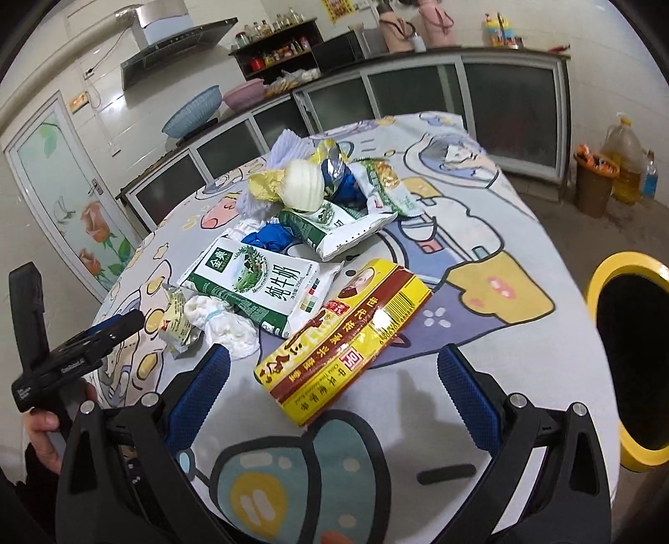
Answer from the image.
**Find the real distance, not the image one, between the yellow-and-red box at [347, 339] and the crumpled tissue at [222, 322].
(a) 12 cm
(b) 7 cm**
a

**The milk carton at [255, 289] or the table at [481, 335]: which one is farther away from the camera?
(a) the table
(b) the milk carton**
b

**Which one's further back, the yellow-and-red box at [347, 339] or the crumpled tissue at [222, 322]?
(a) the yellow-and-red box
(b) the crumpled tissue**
b

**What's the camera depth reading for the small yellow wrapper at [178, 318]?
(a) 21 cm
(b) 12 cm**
a

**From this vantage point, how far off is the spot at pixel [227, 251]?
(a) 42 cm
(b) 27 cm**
b

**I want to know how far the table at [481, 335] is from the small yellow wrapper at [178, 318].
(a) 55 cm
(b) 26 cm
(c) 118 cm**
b

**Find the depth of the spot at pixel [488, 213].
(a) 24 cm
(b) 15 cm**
a

